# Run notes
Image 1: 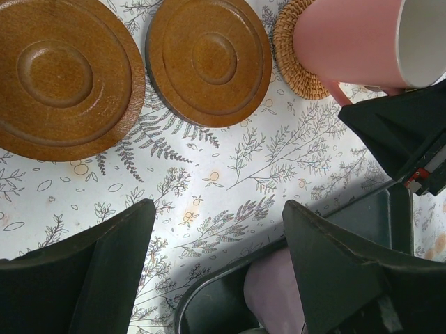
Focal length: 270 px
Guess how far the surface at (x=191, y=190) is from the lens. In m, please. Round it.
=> 0.23 metres
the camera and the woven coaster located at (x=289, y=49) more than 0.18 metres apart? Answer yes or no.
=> Yes
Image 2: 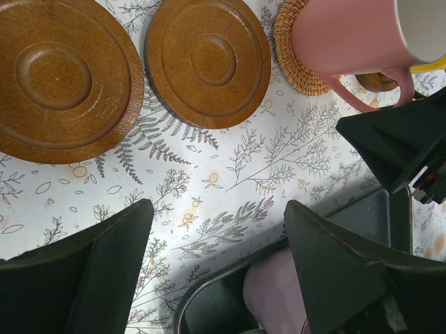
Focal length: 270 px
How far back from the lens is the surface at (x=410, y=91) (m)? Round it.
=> 0.20 metres
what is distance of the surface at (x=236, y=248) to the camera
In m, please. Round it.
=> 0.26 metres
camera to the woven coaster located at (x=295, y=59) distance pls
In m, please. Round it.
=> 0.26 metres
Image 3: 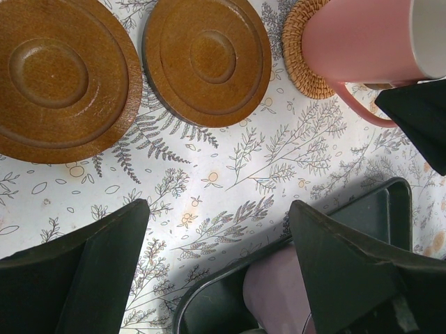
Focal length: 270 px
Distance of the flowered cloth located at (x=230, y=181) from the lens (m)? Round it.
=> 0.25 metres
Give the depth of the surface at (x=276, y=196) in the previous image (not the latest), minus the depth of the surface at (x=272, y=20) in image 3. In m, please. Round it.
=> 0.04 metres
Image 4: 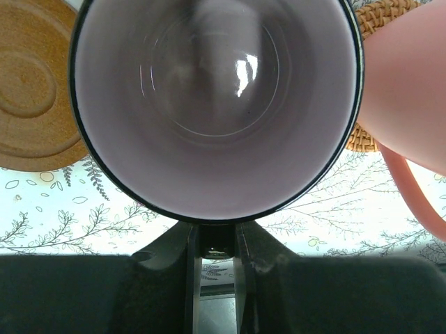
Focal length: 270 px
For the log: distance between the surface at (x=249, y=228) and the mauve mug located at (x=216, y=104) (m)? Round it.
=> 0.08 metres
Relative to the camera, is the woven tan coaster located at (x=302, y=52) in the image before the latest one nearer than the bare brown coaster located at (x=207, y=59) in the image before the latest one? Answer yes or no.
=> No
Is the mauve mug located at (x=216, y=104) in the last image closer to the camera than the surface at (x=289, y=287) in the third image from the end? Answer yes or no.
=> Yes
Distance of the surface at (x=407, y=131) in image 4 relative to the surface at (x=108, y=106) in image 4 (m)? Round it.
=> 0.12 metres
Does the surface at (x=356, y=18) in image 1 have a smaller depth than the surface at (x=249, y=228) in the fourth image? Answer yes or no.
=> No
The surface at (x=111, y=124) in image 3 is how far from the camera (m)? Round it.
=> 0.18 metres
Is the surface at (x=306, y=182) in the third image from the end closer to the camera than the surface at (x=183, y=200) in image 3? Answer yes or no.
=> No
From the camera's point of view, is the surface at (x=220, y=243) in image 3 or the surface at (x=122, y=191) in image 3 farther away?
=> The surface at (x=220, y=243) in image 3
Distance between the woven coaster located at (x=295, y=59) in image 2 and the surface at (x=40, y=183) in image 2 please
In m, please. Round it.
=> 0.24 metres
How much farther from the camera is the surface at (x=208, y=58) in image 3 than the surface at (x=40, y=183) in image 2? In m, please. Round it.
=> 0.03 metres
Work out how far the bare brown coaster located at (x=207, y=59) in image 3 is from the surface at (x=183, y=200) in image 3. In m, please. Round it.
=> 0.12 metres
